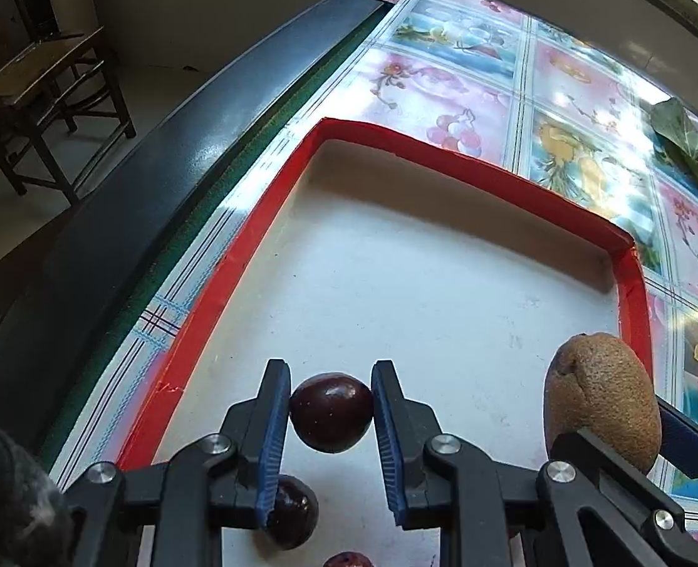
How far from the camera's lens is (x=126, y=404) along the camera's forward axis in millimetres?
142

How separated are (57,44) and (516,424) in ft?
4.73

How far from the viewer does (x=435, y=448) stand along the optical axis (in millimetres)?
78

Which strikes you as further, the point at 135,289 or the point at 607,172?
the point at 607,172

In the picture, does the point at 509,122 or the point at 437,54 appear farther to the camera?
the point at 437,54

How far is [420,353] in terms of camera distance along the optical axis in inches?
6.54

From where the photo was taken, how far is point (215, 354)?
0.15 metres

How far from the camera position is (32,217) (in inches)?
39.69

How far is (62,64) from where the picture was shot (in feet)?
2.43

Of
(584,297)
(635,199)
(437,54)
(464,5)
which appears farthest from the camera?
(464,5)

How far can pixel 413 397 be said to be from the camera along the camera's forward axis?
6.15 inches

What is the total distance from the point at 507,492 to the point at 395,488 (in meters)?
0.02

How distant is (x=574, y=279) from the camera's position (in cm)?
19.6

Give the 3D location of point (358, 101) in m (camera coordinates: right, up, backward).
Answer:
(0.008, 0.130, -0.254)

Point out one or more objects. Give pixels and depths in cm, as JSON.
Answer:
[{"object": "red-rimmed tray", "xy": [465, 163], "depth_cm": 19.5}, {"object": "wooden chair", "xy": [41, 74], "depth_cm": 69.4}, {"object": "dark plum", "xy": [333, 412], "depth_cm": 10.9}]

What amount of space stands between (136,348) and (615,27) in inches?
53.41

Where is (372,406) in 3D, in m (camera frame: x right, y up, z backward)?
(0.007, -0.038, -0.114)
